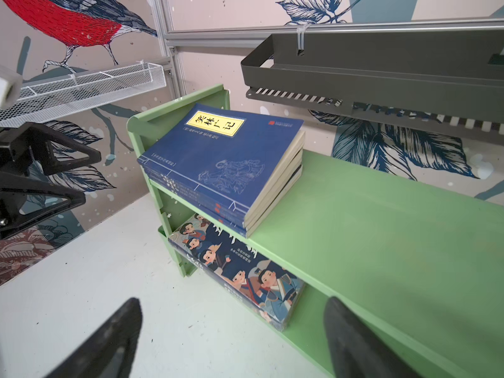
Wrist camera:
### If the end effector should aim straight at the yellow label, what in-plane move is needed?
0.7 inches left / 1.0 inches up

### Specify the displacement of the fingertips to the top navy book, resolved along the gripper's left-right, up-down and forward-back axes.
0.5 inches left / 0.2 inches up / 7.4 inches forward

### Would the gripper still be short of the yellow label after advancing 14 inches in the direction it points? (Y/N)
N

